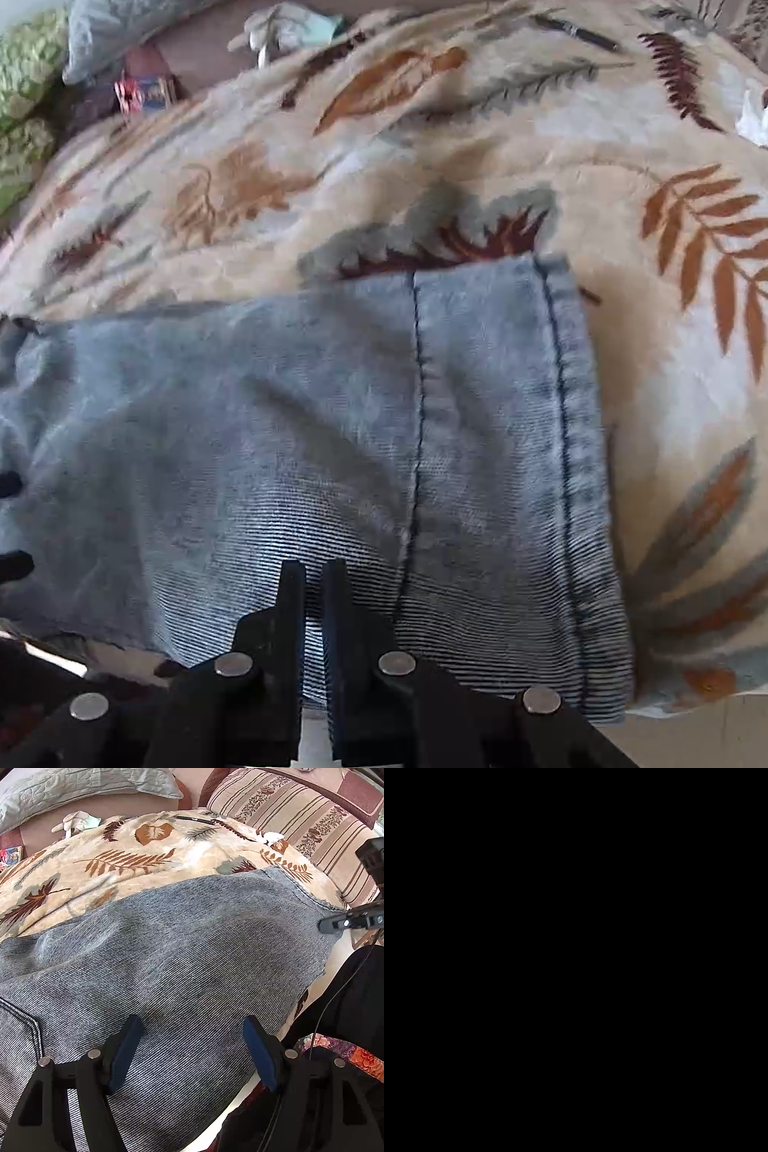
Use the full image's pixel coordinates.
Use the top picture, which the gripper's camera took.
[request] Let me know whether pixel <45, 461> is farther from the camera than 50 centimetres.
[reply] no
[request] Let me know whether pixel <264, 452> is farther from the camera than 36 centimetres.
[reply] no
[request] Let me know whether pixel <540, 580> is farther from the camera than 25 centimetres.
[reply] no
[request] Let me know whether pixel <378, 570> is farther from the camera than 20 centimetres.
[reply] no
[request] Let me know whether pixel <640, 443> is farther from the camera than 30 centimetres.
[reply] no
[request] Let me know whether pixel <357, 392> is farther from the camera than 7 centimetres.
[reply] yes
